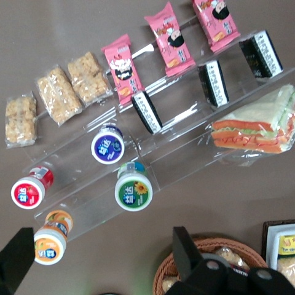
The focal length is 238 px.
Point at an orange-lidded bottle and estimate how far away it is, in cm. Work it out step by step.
Location: (52, 240)
Opposite edges: (43, 264), (60, 209)
Apparent span = √((60 − 43)² + (264 − 209)²) = 58 px
Actual span ≈ 9.5 cm
Depth = focal length × actual span ÷ apparent span = 238 × 9.5 ÷ 58 = 39.0 cm
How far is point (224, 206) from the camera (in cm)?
59.4
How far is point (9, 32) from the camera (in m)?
0.508
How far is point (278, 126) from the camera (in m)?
0.293
